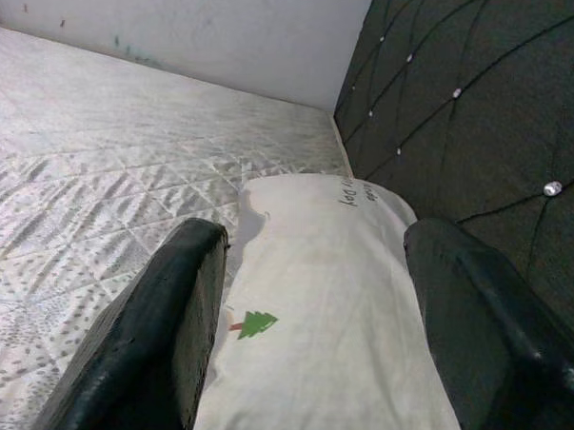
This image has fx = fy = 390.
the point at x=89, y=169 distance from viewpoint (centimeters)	79.0
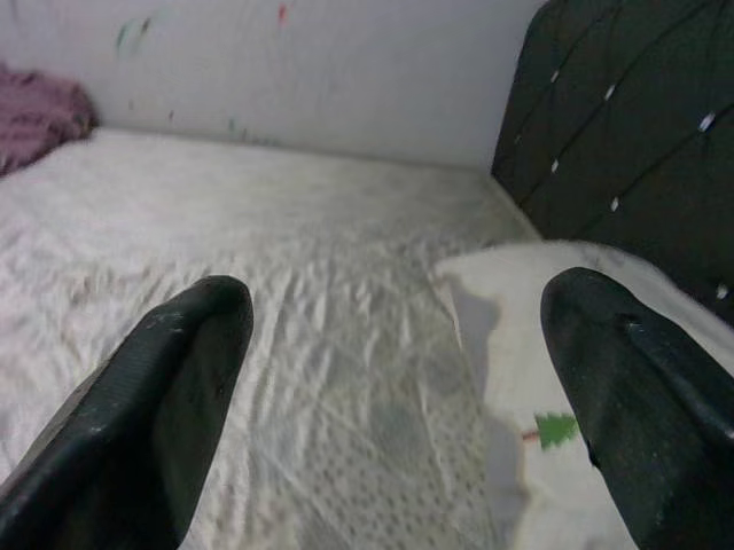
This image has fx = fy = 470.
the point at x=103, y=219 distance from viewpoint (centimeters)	90.6
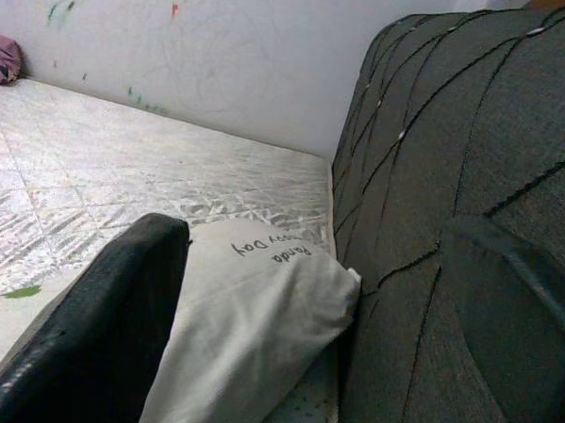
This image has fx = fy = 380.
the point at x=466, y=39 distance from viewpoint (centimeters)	50.9
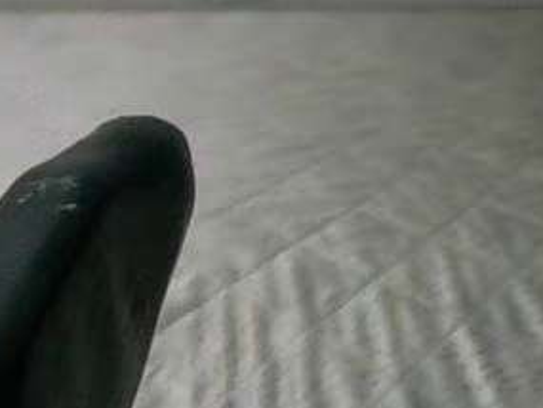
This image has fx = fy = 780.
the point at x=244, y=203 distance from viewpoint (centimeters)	83.8
